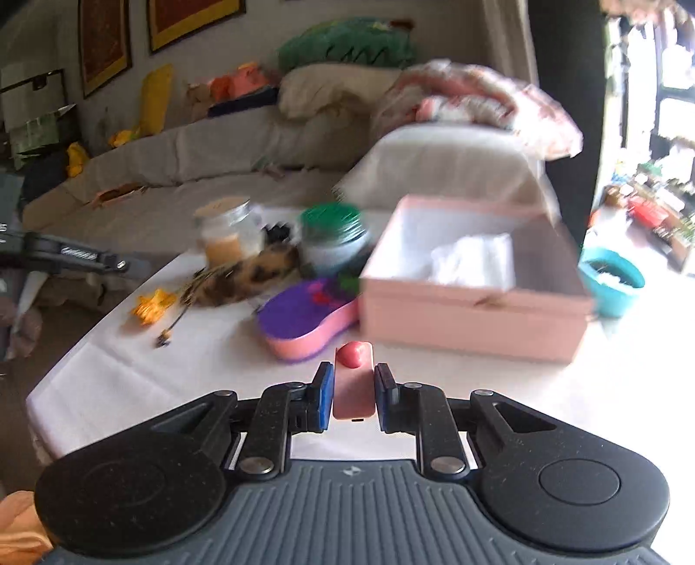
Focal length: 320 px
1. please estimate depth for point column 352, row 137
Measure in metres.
1.022 m.
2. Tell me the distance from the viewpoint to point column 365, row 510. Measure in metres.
0.045 m.
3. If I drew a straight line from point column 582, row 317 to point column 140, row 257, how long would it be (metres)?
0.987 m.
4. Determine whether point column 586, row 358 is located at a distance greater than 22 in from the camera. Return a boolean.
False
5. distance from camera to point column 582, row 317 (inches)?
8.3 in.
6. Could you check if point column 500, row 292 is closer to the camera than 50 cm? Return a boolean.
True
